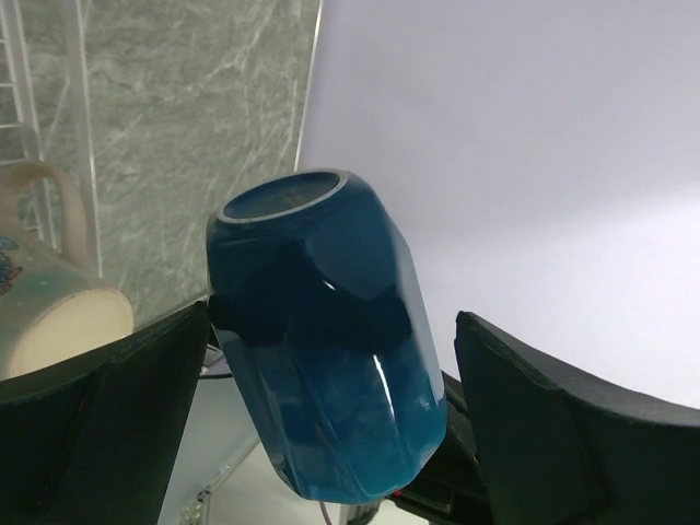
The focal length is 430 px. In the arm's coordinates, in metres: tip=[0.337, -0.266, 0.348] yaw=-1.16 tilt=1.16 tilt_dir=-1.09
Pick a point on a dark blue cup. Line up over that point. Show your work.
Dark blue cup: at (317, 311)
Going straight down, the gripper lands at: (331, 316)
Error right in the image ≈ -0.011 m
Error up in the image ≈ 0.016 m
Image right, in the arm's axes = (cos(yaw), sin(yaw)) = (cos(-1.16), sin(-1.16)) = (0.399, -0.917)
Image up, in the arm's axes = (-sin(yaw), cos(yaw)) = (0.917, 0.399)
Move = error right × image right + error up × image up = -0.011 × (0.399, -0.917) + 0.016 × (0.917, 0.399) = (0.010, 0.016) m
Goal = tip + move = (0.337, -0.266) + (0.010, 0.016) = (0.347, -0.250) m
Length of the move = √(0.010² + 0.016²) = 0.019 m
Lined up before the move (within 0.02 m)? 0.019 < 0.02, so yes
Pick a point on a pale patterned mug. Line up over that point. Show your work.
Pale patterned mug: at (61, 312)
Going straight down, the gripper lands at: (331, 316)
Error right in the image ≈ -0.019 m
Error up in the image ≈ -0.057 m
Image right, in the arm's axes = (cos(yaw), sin(yaw)) = (cos(-1.16), sin(-1.16)) = (0.399, -0.917)
Image up, in the arm's axes = (-sin(yaw), cos(yaw)) = (0.917, 0.399)
Move = error right × image right + error up × image up = -0.019 × (0.399, -0.917) + (-0.057) × (0.917, 0.399) = (-0.060, -0.005) m
Goal = tip + move = (0.337, -0.266) + (-0.060, -0.005) = (0.277, -0.271) m
Length of the move = √((-0.060)² + (-0.005)²) = 0.060 m
Lined up before the move (within 0.02 m)? 0.060 ≥ 0.02, so no
